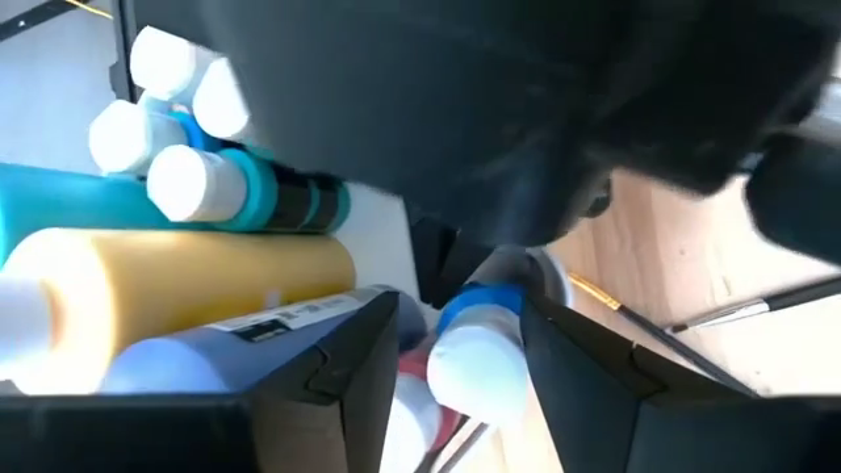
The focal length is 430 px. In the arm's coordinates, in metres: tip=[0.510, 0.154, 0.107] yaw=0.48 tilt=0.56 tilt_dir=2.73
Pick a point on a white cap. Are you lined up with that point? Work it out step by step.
White cap: at (197, 185)
Spot straight below the gripper: (463, 314)
Gap right in the image ≈ -0.094 m
Gap up in the image ≈ 0.041 m
Image right, in the arm's axes = (cos(yaw), sin(yaw)) = (cos(0.48), sin(0.48)) = (0.887, 0.462)
Image up, in the arm's axes = (-sin(yaw), cos(yaw)) = (-0.462, 0.887)
Move = gap right · image right + gap up · image up = -0.094 · (0.887, 0.462) + 0.041 · (-0.462, 0.887) = (-0.102, -0.007) m
Target = tip + move = (0.510, 0.154) + (-0.102, -0.007) = (0.408, 0.147) m
Distance to move = √((-0.102)² + (-0.007)²) = 0.102 m
Lined up (within 0.02 m)? 0.102 ≥ 0.02, so no
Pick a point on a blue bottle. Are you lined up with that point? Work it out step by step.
Blue bottle: at (50, 197)
Spot straight below the gripper: (463, 314)
Gap right in the image ≈ -0.127 m
Gap up in the image ≈ 0.035 m
Image right, in the arm's axes = (cos(yaw), sin(yaw)) = (cos(0.48), sin(0.48)) = (0.887, 0.462)
Image up, in the arm's axes = (-sin(yaw), cos(yaw)) = (-0.462, 0.887)
Move = gap right · image right + gap up · image up = -0.127 · (0.887, 0.462) + 0.035 · (-0.462, 0.887) = (-0.129, -0.028) m
Target = tip + move = (0.510, 0.154) + (-0.129, -0.028) = (0.381, 0.126) m
Distance to move = √((-0.129)² + (-0.028)²) = 0.132 m
Lined up (within 0.02 m)? 0.132 ≥ 0.02, so no
